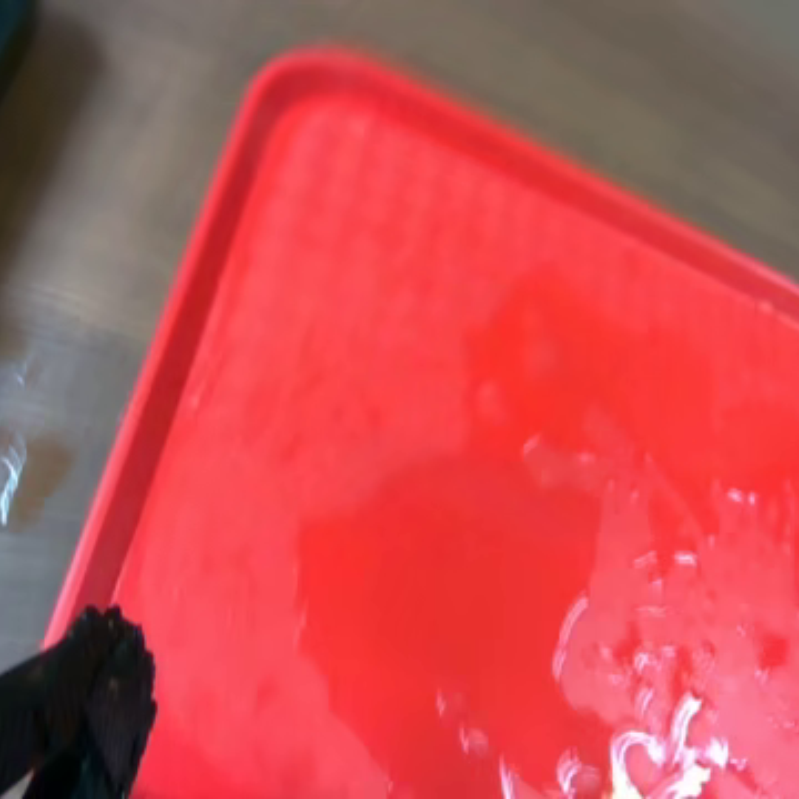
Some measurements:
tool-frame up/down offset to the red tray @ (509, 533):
Down: 10.0 centimetres.
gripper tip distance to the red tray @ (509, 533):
19.0 centimetres.
